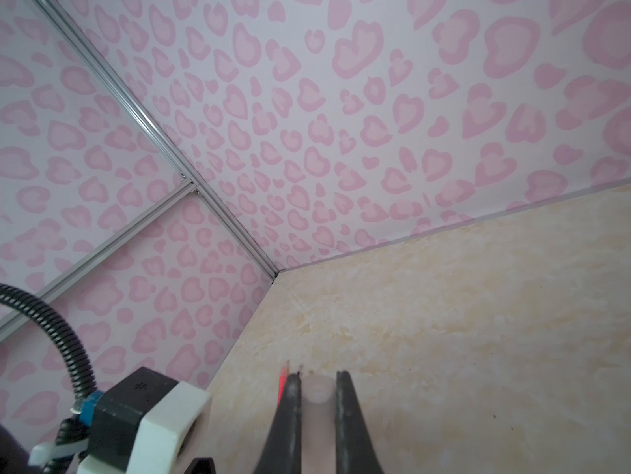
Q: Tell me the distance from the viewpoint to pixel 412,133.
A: 51.2 centimetres
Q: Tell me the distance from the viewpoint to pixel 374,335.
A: 46.7 centimetres
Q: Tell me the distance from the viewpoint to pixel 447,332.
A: 39.1 centimetres
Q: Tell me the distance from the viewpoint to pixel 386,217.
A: 64.8 centimetres
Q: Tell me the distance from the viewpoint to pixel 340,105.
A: 54.0 centimetres
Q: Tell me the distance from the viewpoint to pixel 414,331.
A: 42.3 centimetres
